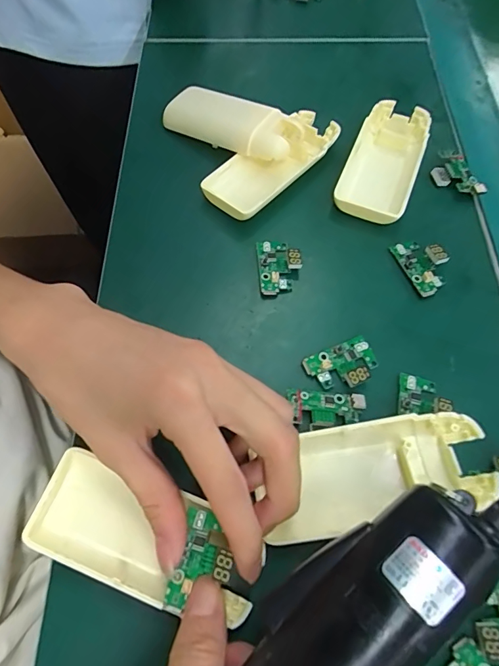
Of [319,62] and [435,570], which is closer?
[435,570]

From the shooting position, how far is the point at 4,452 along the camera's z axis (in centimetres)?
30.6

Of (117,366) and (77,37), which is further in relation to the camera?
(77,37)

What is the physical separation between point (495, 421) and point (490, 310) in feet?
0.216

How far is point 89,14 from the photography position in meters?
0.341

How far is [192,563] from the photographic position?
188mm

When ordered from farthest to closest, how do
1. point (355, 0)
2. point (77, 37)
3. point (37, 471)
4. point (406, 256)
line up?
point (355, 0)
point (77, 37)
point (37, 471)
point (406, 256)

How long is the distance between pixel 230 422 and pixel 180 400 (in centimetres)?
2.7

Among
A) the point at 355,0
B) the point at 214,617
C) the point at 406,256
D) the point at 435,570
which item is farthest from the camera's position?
the point at 355,0

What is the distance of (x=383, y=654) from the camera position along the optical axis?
0.452 feet

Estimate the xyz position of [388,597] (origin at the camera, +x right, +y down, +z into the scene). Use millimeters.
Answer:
(43, 83, 142)

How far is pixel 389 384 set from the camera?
0.809 feet

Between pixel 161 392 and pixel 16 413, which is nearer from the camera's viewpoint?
pixel 161 392

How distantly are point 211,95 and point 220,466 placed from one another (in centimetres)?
27.0

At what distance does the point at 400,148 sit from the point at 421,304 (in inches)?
4.96

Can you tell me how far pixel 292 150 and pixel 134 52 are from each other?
0.218 meters

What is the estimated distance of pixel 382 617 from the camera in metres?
0.139

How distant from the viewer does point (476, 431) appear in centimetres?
19.9

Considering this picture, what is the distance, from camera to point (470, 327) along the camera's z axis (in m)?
0.261

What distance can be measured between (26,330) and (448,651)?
23.3 cm

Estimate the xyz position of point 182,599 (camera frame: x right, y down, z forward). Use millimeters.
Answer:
(-29, 112, 183)

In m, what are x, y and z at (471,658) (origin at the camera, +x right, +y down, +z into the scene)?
(0.092, 0.135, 0.190)

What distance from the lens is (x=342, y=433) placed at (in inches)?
8.24
